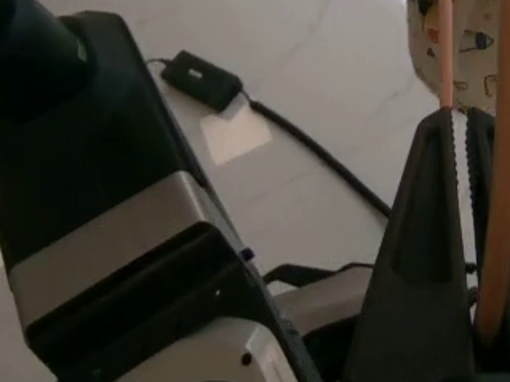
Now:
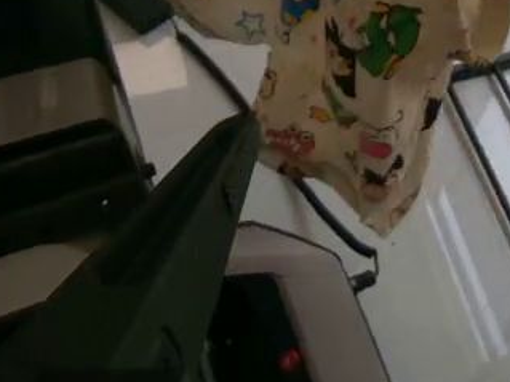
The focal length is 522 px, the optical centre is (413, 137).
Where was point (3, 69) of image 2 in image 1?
[115, 198]
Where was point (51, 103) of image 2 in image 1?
[159, 216]
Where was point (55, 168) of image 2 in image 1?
[172, 273]
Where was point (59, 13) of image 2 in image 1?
[146, 138]
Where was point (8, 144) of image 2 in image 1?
[132, 262]
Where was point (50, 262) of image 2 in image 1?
[186, 355]
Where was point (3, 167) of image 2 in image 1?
[133, 281]
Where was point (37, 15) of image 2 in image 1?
[129, 144]
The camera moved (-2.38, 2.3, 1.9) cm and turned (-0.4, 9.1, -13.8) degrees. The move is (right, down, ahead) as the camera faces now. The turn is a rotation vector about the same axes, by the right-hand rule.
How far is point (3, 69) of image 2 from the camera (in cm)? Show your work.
In image 1: (115, 198)
Lens distortion: too large to triangulate
Depth ≈ 30.4 cm
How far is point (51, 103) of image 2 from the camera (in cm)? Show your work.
In image 1: (159, 216)
Lens distortion: too large to triangulate
Depth ≈ 29.6 cm
